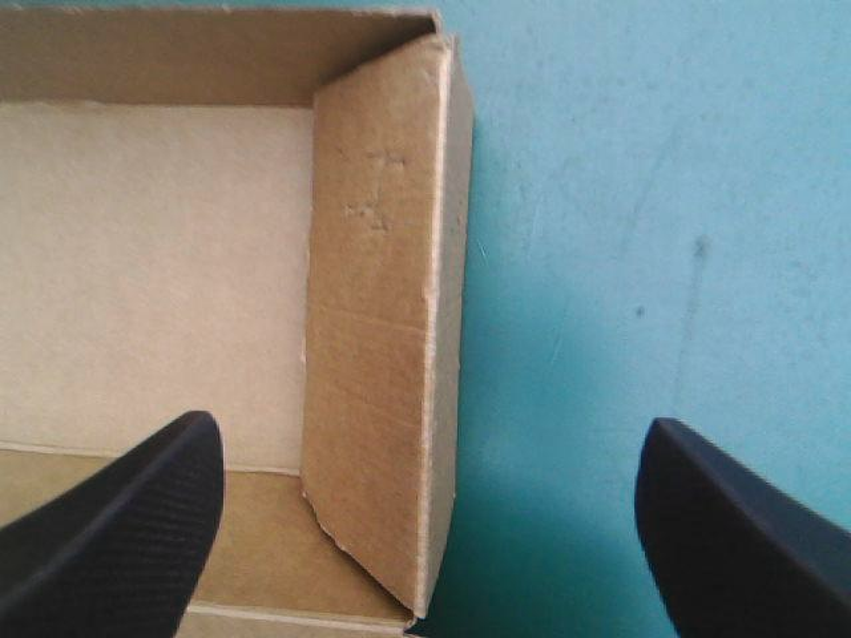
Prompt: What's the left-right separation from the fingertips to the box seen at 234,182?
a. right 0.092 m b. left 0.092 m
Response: b

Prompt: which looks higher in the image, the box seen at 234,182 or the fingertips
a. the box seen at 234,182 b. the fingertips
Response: a

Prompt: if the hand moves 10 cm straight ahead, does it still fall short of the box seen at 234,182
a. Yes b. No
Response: a

